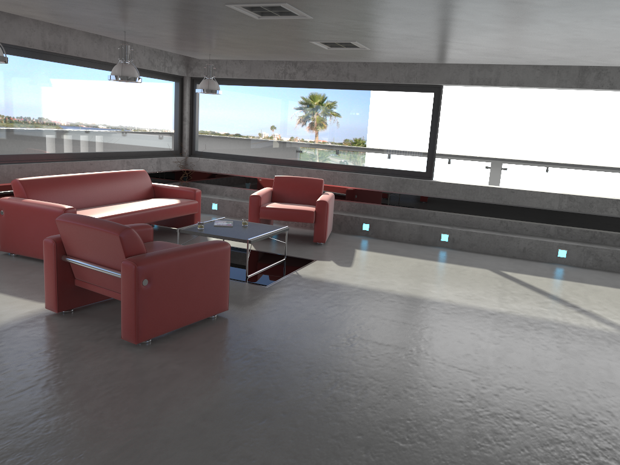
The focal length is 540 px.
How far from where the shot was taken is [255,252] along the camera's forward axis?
23.6ft

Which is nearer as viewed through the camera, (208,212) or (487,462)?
(487,462)

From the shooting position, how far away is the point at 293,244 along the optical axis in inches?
306

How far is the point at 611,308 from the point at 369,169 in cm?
445

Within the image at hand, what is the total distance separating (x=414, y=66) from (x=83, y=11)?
5035mm

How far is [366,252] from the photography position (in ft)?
24.8

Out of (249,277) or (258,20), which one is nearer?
(258,20)

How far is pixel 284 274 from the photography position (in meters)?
6.21

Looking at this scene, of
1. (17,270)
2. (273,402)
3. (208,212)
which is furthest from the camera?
(208,212)

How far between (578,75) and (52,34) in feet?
23.8

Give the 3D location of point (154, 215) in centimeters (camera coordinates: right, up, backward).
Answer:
(-204, 23, -703)

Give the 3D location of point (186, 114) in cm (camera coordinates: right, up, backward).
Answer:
(-234, 224, -1018)

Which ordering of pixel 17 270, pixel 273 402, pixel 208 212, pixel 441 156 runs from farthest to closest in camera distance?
pixel 441 156 > pixel 208 212 > pixel 17 270 > pixel 273 402

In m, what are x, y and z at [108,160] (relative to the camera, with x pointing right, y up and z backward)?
(-3.18, 1.13, -8.46)

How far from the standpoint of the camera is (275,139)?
384 inches

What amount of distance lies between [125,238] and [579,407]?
132 inches

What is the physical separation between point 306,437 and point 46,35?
6589 millimetres

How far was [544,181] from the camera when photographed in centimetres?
1019

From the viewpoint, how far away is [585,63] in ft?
21.0

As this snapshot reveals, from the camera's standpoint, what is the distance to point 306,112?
9430 millimetres

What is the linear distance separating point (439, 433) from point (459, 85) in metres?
6.43

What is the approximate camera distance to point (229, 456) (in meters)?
2.77

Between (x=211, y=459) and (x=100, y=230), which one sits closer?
(x=211, y=459)
